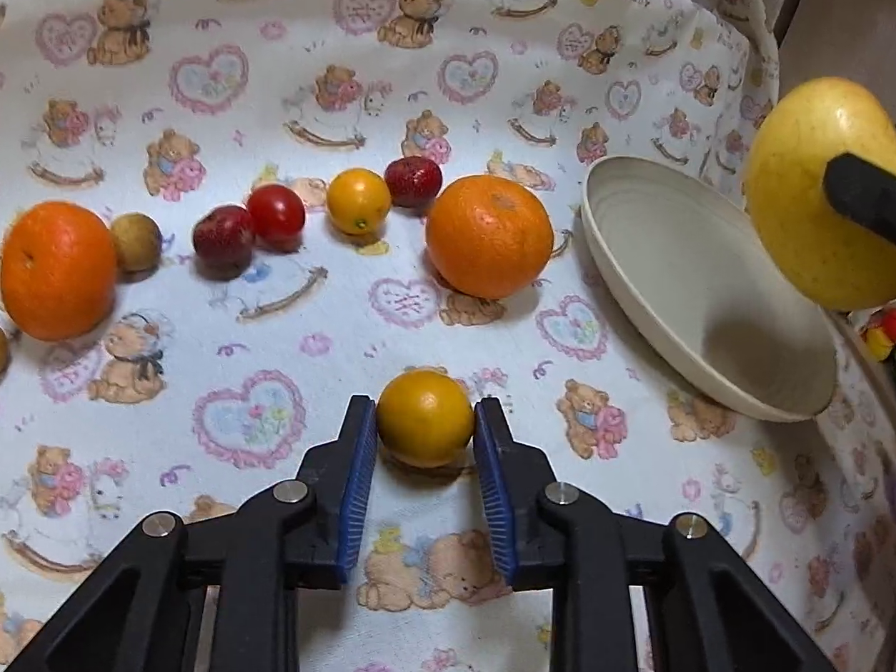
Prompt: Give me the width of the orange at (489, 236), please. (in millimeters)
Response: I'd estimate 50 millimeters.

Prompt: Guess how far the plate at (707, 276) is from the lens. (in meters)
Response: 0.222 meters from the camera.

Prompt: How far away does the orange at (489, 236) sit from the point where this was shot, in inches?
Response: About 6.1 inches from the camera.

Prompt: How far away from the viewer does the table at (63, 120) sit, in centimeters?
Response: 13.5 centimeters from the camera.

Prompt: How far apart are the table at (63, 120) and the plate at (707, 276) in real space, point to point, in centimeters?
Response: About 34.8 centimeters apart.

